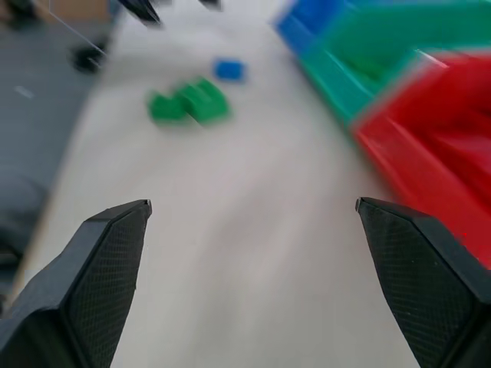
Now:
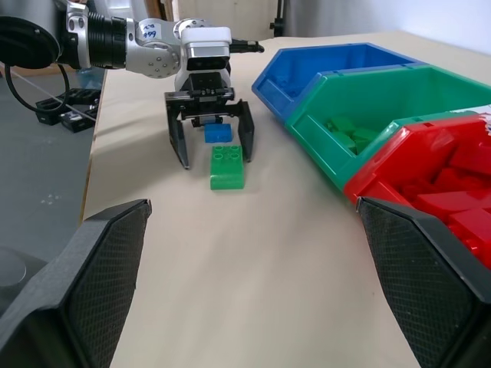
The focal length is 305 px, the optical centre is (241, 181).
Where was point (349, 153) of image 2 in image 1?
[366, 94]
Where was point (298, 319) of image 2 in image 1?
[280, 265]
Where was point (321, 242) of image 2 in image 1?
[322, 190]
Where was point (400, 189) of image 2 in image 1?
[420, 138]
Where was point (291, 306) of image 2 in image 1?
[275, 251]
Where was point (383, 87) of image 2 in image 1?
[423, 25]
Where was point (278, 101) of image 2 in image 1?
[298, 39]
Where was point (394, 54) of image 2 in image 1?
out of view
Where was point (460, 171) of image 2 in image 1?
out of view
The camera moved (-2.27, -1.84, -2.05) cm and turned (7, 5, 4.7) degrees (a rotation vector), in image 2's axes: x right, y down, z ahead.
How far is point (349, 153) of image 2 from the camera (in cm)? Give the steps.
In image 1: (366, 94)
Lens distortion: small
Without the rotation = (366, 94) rotated by (-7, -5, -4.7) degrees = (327, 127)
Shift in y = 127 − 153 = -26 px
Pixels from centre = 127 − 181 = -54 px
Depth = (focal length × move down − pixels from centre × move ahead) / shift = (305 × (-1.84) − (-54) × (-2.05)) / (-26) = (-561.2 − 110.7) / (-26) = -671.9 / (-26) = 25.8 cm
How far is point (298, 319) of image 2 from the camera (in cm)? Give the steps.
In image 1: (280, 265)
Lens distortion: small
Without the rotation = (280, 265) rotated by (-7, -5, -4.7) degrees = (263, 303)
Shift in x = 263 − 298 = -35 px
Pixels from centre = 263 − 241 = 22 px
Depth = (focal length × move right − pixels from centre × move ahead) / shift = (305 × (-2.27) − 22 × (-2.05)) / (-35) = (-692.35 − (-45.1)) / (-35) = -647.25 / (-35) = 18.5 cm
